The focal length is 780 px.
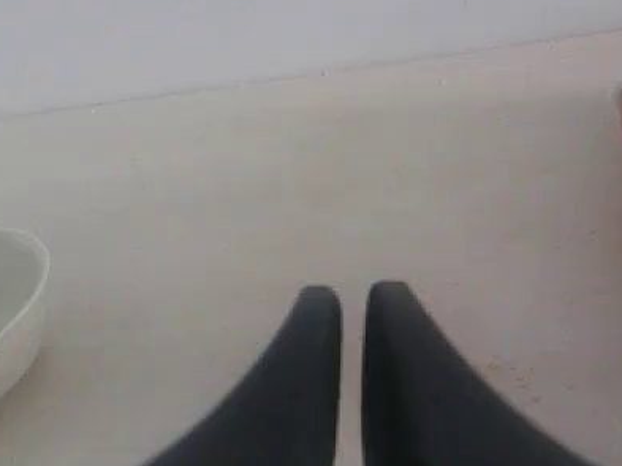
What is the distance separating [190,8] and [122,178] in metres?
0.170

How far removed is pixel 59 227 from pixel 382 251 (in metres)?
0.244

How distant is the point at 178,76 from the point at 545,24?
335 millimetres

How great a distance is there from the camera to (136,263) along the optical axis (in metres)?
0.510

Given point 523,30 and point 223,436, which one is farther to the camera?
point 523,30

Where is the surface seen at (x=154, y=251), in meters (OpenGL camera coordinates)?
(-0.102, -0.011, -0.519)

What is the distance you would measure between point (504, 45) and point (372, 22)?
0.391ft

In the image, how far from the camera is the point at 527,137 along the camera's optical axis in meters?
0.539

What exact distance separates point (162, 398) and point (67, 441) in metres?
0.047

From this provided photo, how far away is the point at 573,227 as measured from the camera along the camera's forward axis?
44.5 centimetres

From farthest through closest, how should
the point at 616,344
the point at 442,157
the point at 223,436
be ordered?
1. the point at 442,157
2. the point at 616,344
3. the point at 223,436

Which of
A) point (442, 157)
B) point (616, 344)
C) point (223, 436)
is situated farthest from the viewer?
point (442, 157)

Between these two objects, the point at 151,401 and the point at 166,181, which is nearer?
the point at 151,401

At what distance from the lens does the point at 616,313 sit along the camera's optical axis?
384 millimetres

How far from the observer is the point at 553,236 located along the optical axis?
0.442m

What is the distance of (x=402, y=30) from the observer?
672 mm

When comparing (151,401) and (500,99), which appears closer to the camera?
(151,401)

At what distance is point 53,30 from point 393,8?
0.999 feet

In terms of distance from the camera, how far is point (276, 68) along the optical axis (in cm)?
70.6

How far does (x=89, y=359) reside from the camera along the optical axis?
0.443 m

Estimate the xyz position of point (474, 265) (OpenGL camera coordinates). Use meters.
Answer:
(0.092, -0.018, -0.437)

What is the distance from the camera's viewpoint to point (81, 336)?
1.510 feet

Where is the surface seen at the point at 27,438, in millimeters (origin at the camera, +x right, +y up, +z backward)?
(-138, -99, -403)
